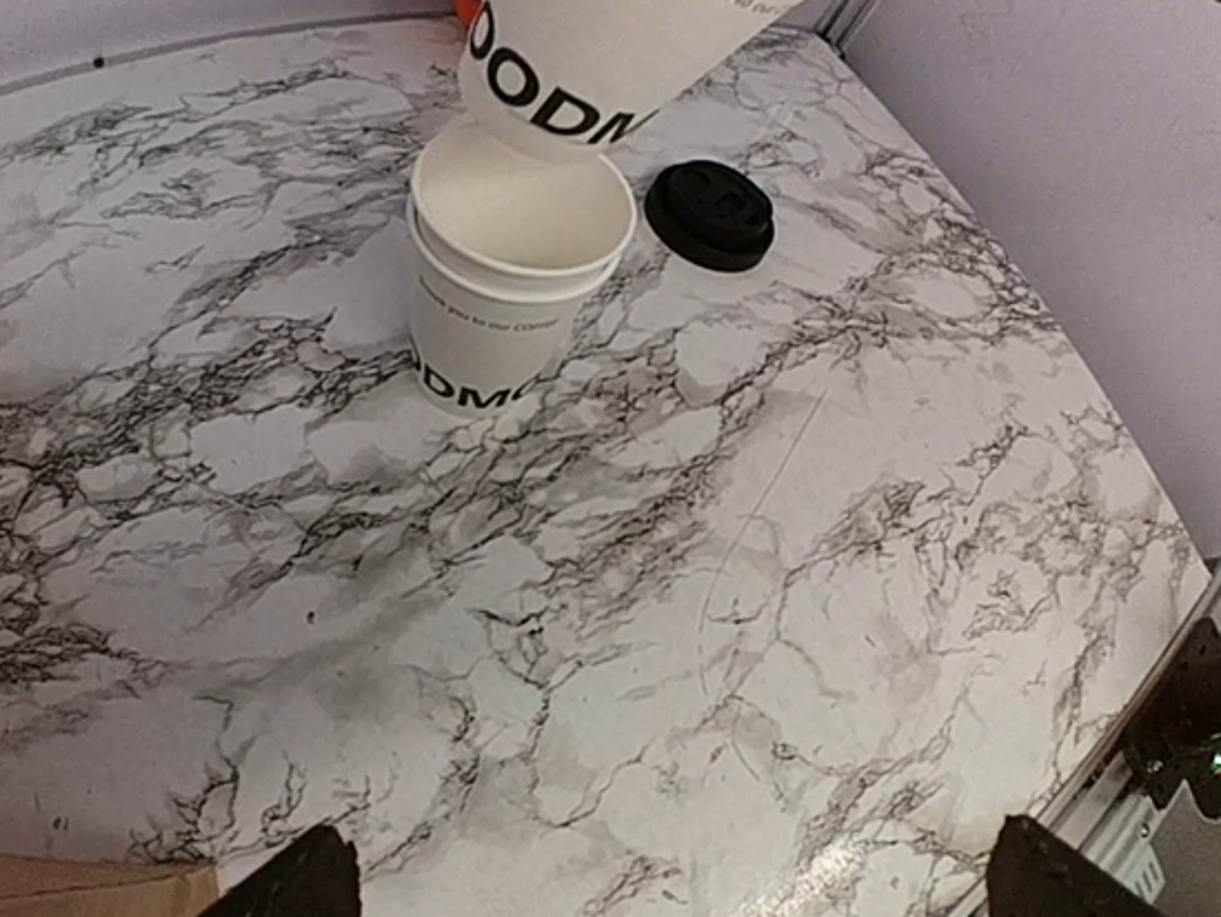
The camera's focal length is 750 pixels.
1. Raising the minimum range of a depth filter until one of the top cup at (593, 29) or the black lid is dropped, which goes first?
The top cup.
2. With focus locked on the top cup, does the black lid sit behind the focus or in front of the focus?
Behind the focus.
